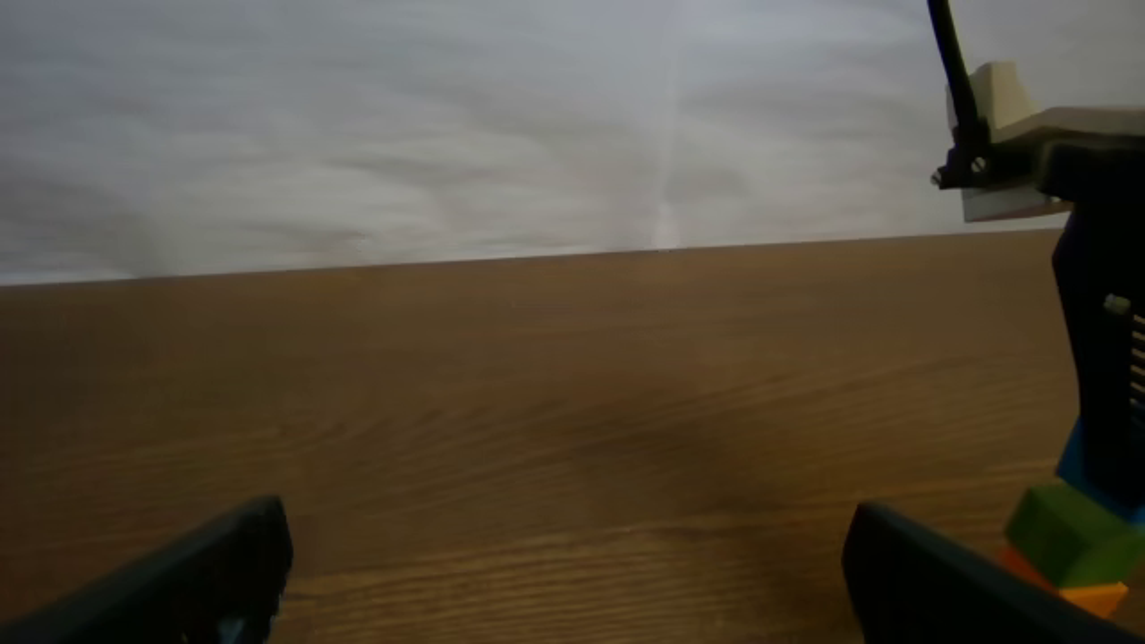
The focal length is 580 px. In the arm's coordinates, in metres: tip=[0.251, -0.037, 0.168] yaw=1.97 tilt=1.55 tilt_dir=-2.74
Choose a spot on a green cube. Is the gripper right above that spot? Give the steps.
Green cube: pixel (1068, 530)
Going straight down, the gripper lands: below the image
Error right in the image ≈ 0.185 m
Error up in the image ≈ 0.096 m
Image right, in the arm's axes = (cos(yaw), sin(yaw)) = (cos(1.97), sin(1.97)) = (-0.389, 0.921)
Image up, in the arm's axes = (-sin(yaw), cos(yaw)) = (-0.921, -0.389)
Move = error right · image right + error up · image up = 0.185 · (-0.389, 0.921) + 0.096 · (-0.921, -0.389) = (-0.160, 0.133) m
Target = tip + move = (0.251, -0.037) + (-0.160, 0.133) = (0.091, 0.096) m
Distance to move = √((-0.160)² + 0.133²) = 0.208 m
Lined up (within 0.02 m)? 0.208 ≥ 0.02, so no
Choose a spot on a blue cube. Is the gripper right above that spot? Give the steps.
Blue cube: pixel (1077, 455)
Going straight down, the gripper lands: below the image
Error right in the image ≈ 0.184 m
Error up in the image ≈ 0.107 m
Image right, in the arm's axes = (cos(yaw), sin(yaw)) = (cos(1.97), sin(1.97)) = (-0.389, 0.921)
Image up, in the arm's axes = (-sin(yaw), cos(yaw)) = (-0.921, -0.389)
Move = error right · image right + error up · image up = 0.184 · (-0.389, 0.921) + 0.107 · (-0.921, -0.389) = (-0.170, 0.128) m
Target = tip + move = (0.251, -0.037) + (-0.170, 0.128) = (0.081, 0.091) m
Distance to move = √((-0.170)² + 0.128²) = 0.213 m
Lined up (within 0.02 m)? 0.213 ≥ 0.02, so no
